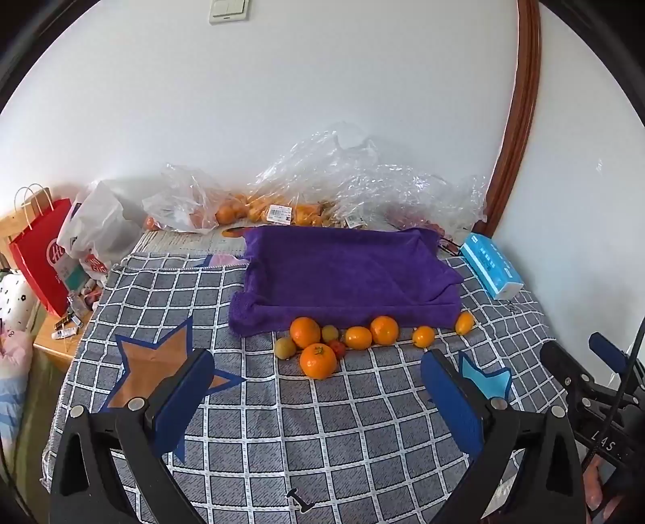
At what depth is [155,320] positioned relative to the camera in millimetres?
303

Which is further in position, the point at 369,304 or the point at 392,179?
the point at 392,179

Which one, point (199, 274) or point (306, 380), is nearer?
point (306, 380)

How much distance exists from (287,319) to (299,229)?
20.4 centimetres

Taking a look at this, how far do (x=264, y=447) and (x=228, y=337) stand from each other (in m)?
0.147

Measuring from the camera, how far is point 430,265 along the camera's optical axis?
1.429 feet

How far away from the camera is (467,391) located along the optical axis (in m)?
0.071

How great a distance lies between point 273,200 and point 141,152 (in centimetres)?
38.4

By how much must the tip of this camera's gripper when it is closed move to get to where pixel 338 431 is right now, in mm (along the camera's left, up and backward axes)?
(-22, -125, -96)

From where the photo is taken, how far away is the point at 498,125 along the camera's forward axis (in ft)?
1.557

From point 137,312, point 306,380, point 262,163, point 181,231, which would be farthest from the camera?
point 262,163

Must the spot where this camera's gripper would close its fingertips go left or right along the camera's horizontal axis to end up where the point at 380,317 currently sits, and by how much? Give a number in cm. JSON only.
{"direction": "right", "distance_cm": 8.5}

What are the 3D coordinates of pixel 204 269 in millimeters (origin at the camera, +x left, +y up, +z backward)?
(194, 19, -394)

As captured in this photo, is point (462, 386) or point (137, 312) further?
point (137, 312)

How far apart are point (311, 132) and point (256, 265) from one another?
0.348 meters

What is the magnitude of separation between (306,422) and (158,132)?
25.74 inches

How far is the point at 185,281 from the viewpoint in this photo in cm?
36.7

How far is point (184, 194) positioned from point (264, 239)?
163 mm

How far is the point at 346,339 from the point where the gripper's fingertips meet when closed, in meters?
0.189

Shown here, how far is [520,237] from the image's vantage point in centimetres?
54.5

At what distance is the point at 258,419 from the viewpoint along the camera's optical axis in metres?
0.227

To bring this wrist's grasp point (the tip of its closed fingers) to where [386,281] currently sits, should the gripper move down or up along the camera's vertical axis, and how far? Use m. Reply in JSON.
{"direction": "up", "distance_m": 0.033}

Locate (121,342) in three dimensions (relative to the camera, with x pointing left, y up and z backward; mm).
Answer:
(275, -87, -257)

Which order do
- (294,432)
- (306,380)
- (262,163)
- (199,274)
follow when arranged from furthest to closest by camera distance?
1. (262,163)
2. (199,274)
3. (306,380)
4. (294,432)

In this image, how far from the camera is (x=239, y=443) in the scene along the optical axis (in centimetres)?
20.5

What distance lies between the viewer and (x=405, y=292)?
402 mm

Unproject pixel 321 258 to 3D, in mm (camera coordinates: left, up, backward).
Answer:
(-5, 39, -447)
